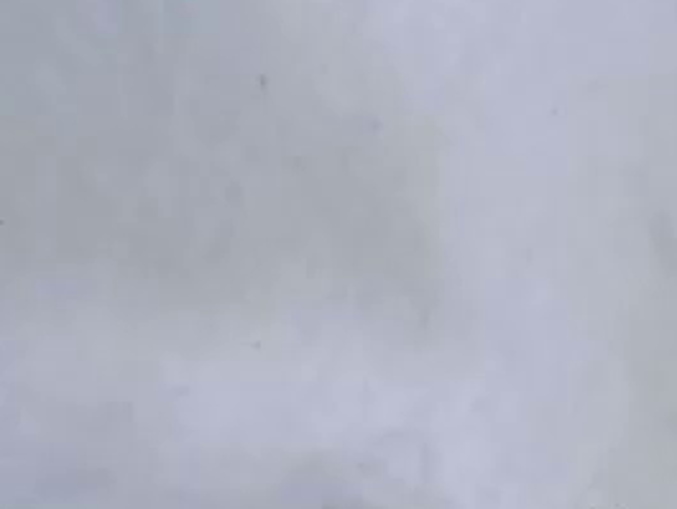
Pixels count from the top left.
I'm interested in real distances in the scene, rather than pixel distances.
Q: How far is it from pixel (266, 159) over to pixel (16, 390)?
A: It comes to 48 mm.
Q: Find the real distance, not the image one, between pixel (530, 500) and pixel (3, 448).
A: Close to 77 mm.
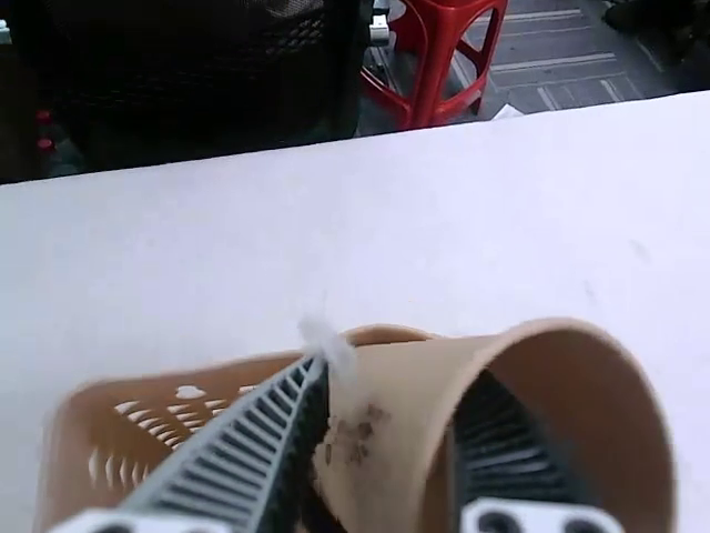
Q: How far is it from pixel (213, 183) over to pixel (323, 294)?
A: It comes to 117 mm.
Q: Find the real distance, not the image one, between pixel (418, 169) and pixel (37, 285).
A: Close to 284 mm.
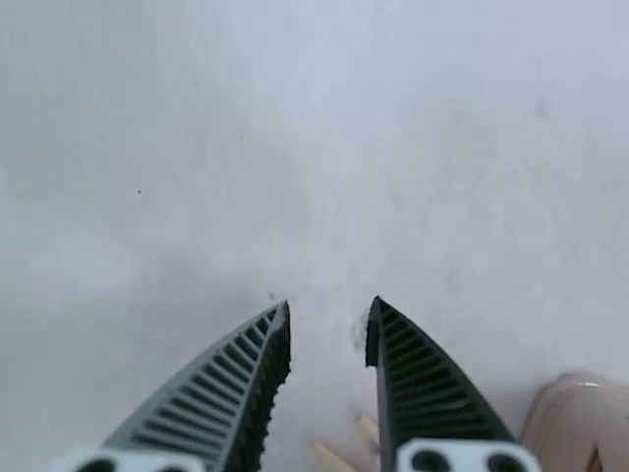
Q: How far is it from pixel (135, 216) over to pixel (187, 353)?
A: It comes to 55 mm.
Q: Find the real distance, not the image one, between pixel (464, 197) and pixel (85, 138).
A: Close to 140 mm.
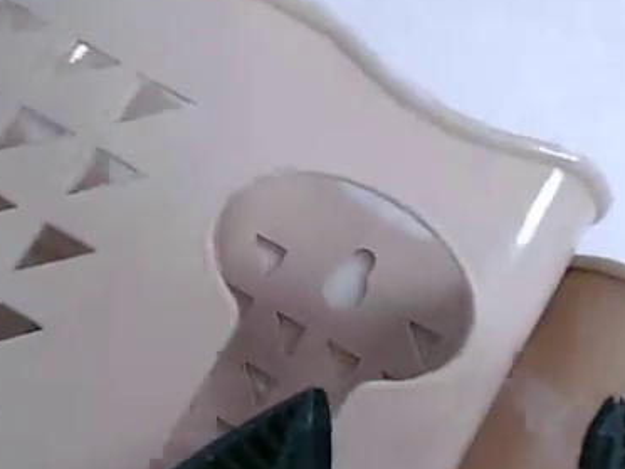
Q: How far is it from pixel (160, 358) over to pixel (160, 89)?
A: It comes to 54 mm.
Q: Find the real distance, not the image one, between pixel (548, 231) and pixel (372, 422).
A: Close to 55 mm.
